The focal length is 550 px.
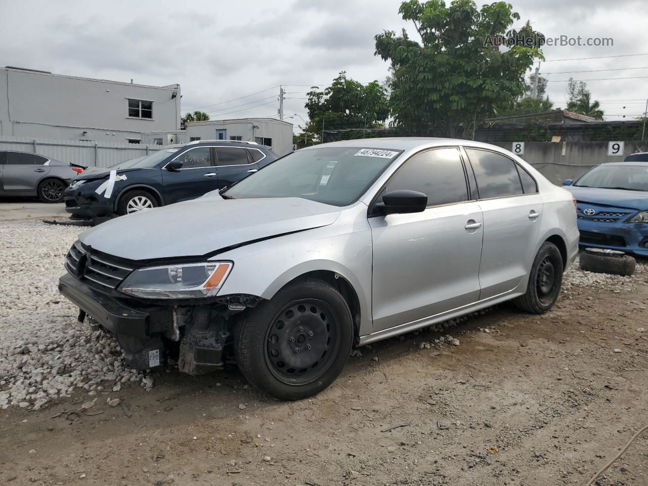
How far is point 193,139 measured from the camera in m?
29.5

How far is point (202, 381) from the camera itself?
3.55m

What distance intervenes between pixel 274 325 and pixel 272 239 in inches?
19.5

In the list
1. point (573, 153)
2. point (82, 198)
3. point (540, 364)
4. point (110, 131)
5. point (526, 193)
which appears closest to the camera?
point (540, 364)

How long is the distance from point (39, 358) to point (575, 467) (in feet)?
11.3

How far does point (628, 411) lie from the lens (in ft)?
11.0

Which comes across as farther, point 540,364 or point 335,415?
point 540,364

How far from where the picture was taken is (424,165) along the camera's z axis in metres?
4.18

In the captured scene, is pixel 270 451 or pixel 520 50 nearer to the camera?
pixel 270 451

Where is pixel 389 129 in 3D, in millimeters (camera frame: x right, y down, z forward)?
(2188, -3776, 18312)

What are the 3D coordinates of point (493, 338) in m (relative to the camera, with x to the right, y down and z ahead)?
(1.43, 0.81, 4.62)

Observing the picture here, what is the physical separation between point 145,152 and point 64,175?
863cm

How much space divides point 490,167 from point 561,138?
507 inches

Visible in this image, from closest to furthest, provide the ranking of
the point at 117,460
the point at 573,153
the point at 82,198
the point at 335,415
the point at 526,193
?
the point at 117,460, the point at 335,415, the point at 526,193, the point at 82,198, the point at 573,153

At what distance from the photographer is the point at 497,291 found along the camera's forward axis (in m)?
4.66

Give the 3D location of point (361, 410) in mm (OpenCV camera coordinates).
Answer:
(226, 1005, 3287)

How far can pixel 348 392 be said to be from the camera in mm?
3523

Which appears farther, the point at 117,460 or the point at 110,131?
the point at 110,131

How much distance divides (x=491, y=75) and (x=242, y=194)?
16.2m

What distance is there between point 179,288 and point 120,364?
1.16 m

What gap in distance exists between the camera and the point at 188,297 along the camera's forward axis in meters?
2.93

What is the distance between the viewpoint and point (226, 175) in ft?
34.6

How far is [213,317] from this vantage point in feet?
10.3
